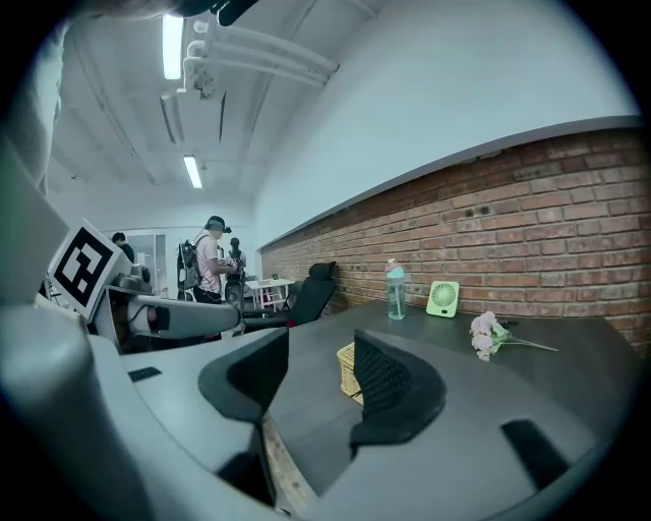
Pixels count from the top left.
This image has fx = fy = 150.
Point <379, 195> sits 921 mm from the camera.
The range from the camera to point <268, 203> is 2738 mm.
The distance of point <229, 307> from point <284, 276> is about 2492 mm.
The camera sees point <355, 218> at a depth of 1123 mm.
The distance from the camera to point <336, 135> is 1009 mm.
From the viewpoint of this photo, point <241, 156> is 2457 mm away.
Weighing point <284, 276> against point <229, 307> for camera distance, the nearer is point <229, 307>.
